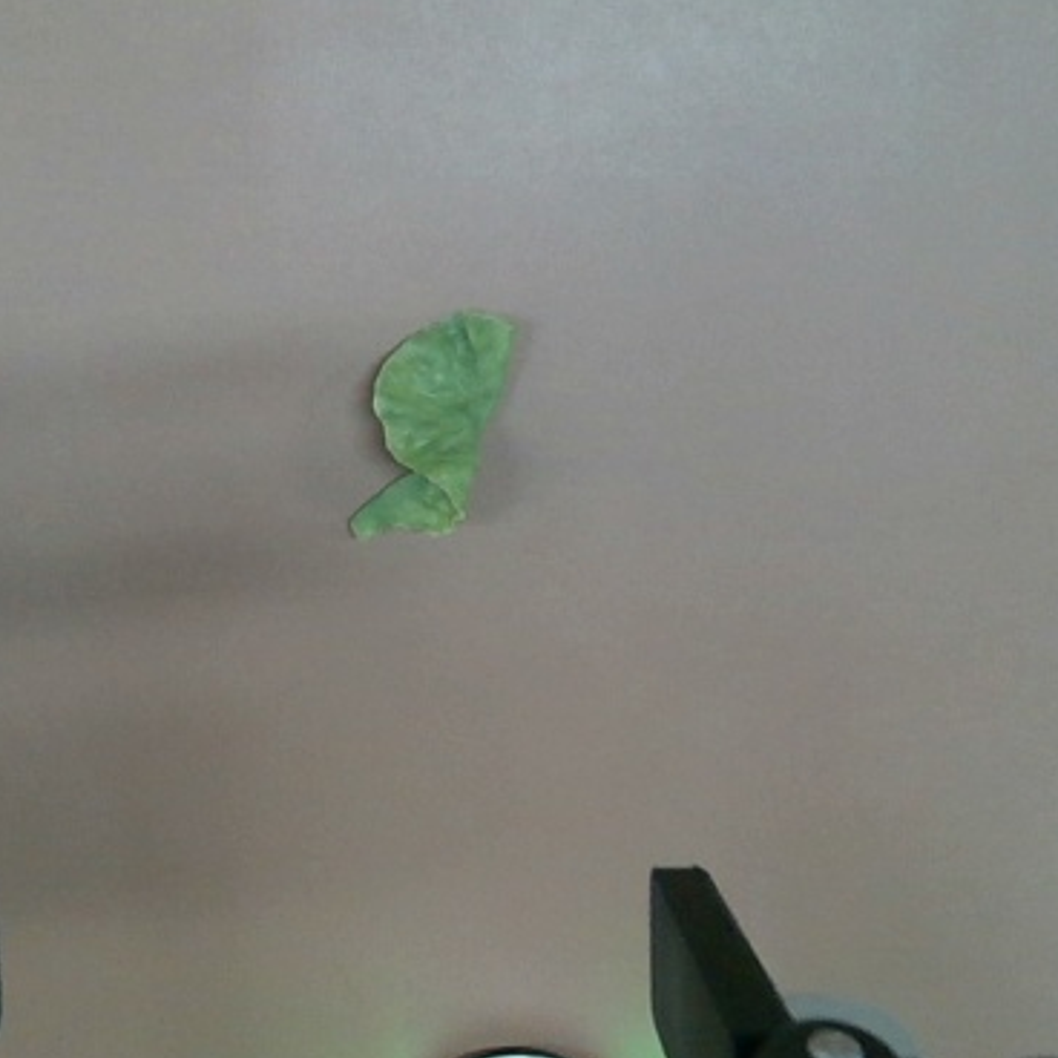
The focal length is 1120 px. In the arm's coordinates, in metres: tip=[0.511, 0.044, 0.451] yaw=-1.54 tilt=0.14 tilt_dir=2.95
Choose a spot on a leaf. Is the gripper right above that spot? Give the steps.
Leaf: pixel (441, 383)
Where the gripper would land: (397, 382)
Error right in the picture ≈ 0.024 m
Error up in the picture ≈ -0.002 m
Picture right, in the arm's axes = (cos(yaw), sin(yaw)) = (cos(-1.54), sin(-1.54)) = (0.031, -1.000)
Picture up, in the arm's axes = (-sin(yaw), cos(yaw)) = (1.000, 0.031)
Move = error right × picture right + error up × picture up = 0.024 × (0.031, -1.000) + (-0.002) × (1.000, 0.031) = (-0.001, -0.024) m
Goal = tip + move = (0.511, 0.044) + (-0.001, -0.024) = (0.510, 0.020) m
Length of the move = √((-0.001)² + (-0.024)²) = 0.024 m
Lined up (within 0.02 m)? 0.024 ≥ 0.02, so no
